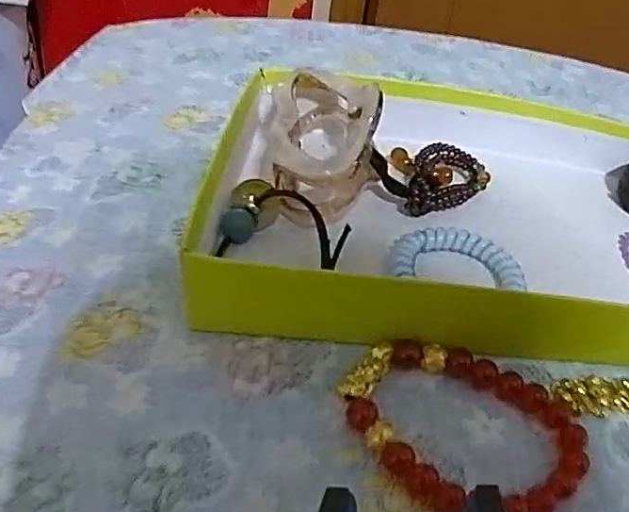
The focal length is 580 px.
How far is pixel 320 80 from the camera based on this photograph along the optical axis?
0.268 meters

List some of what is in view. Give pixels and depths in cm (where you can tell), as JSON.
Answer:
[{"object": "lime-green tray", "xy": [492, 320], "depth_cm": 17.9}, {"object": "gold bead chain", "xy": [610, 395]}, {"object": "red bead bracelet", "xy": [516, 409]}]

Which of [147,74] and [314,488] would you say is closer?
[314,488]

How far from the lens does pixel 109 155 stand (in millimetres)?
281

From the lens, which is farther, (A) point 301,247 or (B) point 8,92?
(B) point 8,92

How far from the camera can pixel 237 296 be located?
0.182 metres

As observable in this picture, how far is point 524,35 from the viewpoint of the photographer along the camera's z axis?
109.2 centimetres

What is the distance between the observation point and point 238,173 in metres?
0.255

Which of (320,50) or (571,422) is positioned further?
(320,50)

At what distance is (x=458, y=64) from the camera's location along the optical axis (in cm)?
40.5

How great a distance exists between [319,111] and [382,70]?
15.1 centimetres

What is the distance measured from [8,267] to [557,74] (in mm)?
407

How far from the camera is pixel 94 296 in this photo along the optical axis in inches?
8.09

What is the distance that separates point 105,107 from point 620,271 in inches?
11.46

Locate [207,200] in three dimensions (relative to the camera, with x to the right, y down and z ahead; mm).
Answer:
(-39, -21, 209)

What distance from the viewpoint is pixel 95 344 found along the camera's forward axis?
0.618 feet

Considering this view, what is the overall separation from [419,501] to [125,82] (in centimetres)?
30.9

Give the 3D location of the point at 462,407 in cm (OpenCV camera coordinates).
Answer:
(4.7, 4.8, 17.5)
